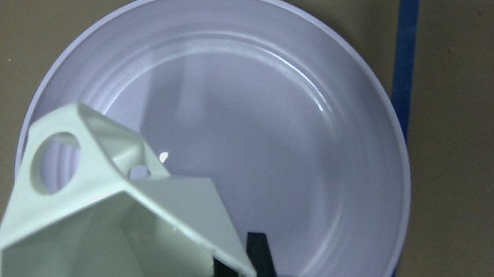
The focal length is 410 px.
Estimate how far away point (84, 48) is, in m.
0.22
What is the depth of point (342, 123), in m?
0.21
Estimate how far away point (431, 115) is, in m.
0.22
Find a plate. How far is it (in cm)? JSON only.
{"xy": [250, 96], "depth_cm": 22.4}
